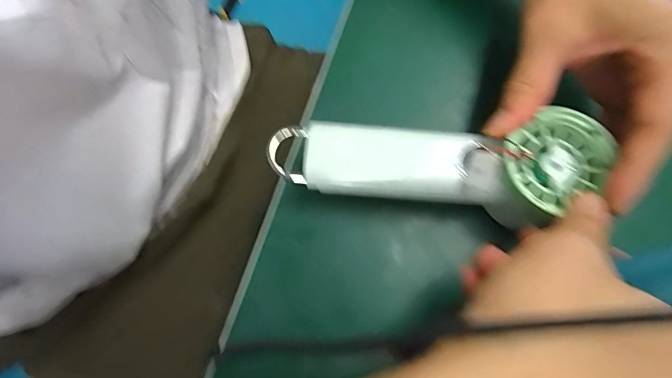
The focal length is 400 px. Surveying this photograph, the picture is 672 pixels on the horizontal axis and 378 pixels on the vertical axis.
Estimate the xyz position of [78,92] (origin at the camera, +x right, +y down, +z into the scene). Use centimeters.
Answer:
(-15.1, -5.8, 25.2)

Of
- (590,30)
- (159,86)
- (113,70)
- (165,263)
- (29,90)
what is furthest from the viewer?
(165,263)

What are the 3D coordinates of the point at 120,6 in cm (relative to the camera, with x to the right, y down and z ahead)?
(-13.1, -11.2, 25.8)

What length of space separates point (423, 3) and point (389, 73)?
0.228 feet

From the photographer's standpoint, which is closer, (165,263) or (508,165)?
(508,165)

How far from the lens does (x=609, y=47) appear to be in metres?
0.197

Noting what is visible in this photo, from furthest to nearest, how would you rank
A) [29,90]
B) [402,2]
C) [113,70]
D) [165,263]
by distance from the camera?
[165,263]
[402,2]
[113,70]
[29,90]

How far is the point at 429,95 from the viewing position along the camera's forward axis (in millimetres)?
371

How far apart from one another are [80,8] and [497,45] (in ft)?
0.949

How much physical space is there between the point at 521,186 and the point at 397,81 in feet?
0.663

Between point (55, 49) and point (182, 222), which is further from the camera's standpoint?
point (182, 222)

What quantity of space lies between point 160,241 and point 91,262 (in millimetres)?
79

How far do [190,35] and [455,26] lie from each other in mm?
217

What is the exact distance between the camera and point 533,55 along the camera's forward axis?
0.692 feet

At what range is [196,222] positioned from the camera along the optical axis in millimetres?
395

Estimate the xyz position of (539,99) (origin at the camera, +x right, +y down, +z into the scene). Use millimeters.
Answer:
(115, -50, 215)

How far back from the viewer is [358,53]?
389 millimetres

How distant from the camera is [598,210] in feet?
0.639

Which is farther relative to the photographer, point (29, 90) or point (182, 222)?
point (182, 222)

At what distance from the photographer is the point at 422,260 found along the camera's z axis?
25.9 centimetres

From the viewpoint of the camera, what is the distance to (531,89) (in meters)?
0.213

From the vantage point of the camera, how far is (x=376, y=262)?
0.263 metres

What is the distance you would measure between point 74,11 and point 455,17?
0.271 m
